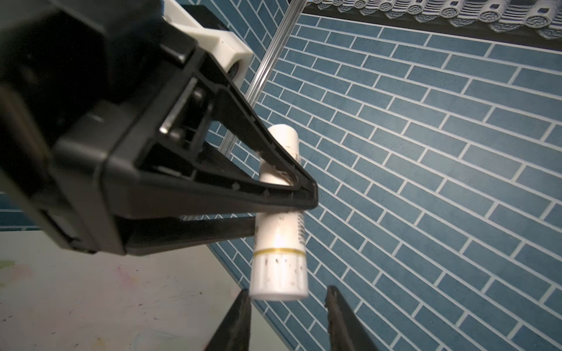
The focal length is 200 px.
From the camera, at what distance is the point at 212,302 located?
508 mm

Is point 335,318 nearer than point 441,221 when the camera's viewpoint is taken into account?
Yes

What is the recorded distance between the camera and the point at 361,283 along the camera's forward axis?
1.604ft

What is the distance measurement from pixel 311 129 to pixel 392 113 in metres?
0.22

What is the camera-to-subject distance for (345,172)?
0.55 metres

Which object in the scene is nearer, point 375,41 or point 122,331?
point 122,331

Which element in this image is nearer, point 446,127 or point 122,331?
point 122,331

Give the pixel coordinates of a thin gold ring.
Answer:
(279, 250)

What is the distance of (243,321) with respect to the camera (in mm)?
76

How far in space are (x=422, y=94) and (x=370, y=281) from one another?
0.45 m

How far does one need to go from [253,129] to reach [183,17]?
8.6 centimetres

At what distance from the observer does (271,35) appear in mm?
696

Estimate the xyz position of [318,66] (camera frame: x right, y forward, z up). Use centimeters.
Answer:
(10.7, 63.7, 35.4)

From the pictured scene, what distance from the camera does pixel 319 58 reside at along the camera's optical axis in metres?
0.64

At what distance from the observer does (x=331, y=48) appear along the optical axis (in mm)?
626

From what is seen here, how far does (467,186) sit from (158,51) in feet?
1.82

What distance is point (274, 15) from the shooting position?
0.67m

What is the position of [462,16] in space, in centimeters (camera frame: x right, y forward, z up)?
(41.8, 46.9, 37.4)
